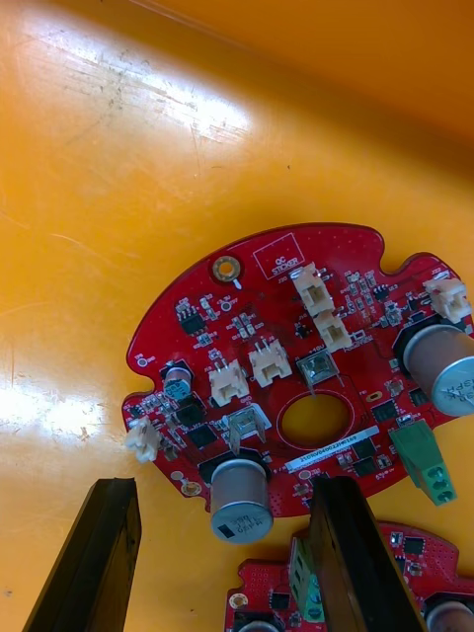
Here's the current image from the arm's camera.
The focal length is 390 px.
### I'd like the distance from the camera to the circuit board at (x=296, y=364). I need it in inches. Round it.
4

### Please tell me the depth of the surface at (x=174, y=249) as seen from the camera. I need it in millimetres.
100

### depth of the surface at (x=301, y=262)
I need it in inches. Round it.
3

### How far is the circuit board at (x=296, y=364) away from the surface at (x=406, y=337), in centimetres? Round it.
3

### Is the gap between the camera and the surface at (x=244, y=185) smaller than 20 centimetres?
yes

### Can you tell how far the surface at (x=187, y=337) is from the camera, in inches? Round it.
4

